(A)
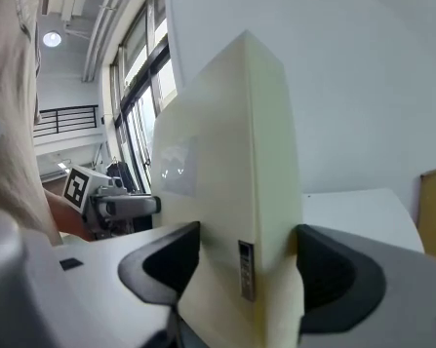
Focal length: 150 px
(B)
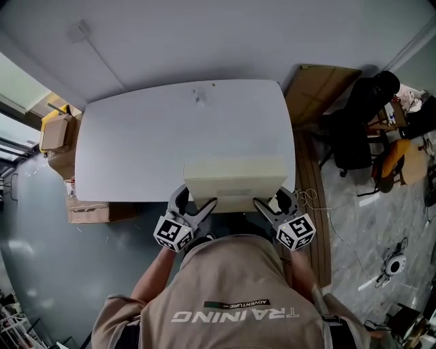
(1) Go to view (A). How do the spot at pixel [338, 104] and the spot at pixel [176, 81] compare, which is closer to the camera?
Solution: the spot at pixel [338, 104]
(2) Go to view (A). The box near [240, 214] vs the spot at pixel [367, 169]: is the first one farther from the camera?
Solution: no
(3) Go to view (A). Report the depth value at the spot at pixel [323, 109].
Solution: 53.5 cm
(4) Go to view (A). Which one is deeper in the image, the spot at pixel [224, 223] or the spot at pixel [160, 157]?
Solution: the spot at pixel [160, 157]
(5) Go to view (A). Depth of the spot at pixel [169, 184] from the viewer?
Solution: 17.6 cm
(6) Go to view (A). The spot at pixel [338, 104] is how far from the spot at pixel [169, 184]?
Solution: 74.5 cm
